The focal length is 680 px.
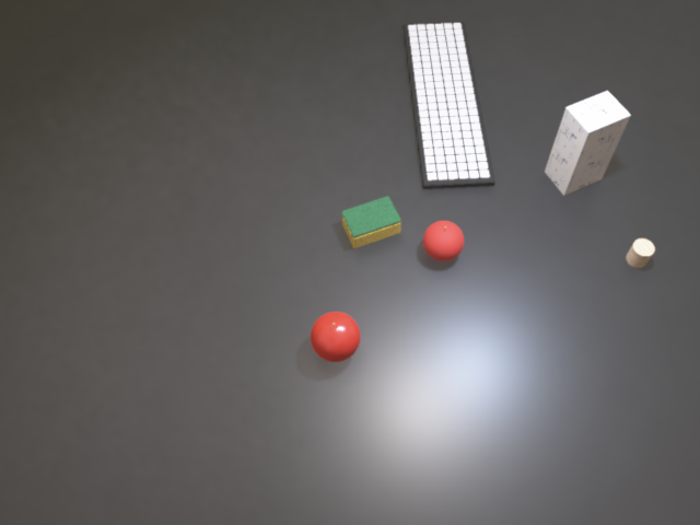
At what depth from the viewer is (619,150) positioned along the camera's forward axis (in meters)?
1.257

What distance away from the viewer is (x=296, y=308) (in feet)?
3.617

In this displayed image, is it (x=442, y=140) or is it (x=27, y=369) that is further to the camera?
(x=442, y=140)

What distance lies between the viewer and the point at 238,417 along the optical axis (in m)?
1.011

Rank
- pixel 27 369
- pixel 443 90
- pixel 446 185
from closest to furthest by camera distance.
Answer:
pixel 27 369
pixel 446 185
pixel 443 90

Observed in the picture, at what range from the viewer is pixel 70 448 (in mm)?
995

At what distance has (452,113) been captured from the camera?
4.246ft

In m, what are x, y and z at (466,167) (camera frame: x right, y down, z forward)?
(0.211, -0.172, 1.223)

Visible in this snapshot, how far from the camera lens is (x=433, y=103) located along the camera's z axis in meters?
1.309

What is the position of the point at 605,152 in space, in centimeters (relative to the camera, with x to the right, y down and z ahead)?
(43.6, -18.8, 114.5)

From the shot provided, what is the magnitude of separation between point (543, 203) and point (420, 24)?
1.652 feet

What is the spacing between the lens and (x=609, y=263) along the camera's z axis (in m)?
1.129

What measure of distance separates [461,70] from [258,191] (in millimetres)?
484

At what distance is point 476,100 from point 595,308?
479mm

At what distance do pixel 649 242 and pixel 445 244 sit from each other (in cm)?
34.0

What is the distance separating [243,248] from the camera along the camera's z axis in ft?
3.827

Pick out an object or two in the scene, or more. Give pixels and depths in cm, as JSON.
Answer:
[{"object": "box", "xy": [586, 142], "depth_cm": 108.7}, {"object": "keyboard", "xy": [446, 107], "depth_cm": 130.2}, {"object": "cylinder", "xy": [640, 253], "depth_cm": 109.4}, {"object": "sponge", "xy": [371, 222], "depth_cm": 114.0}]

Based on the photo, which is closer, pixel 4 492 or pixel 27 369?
pixel 4 492
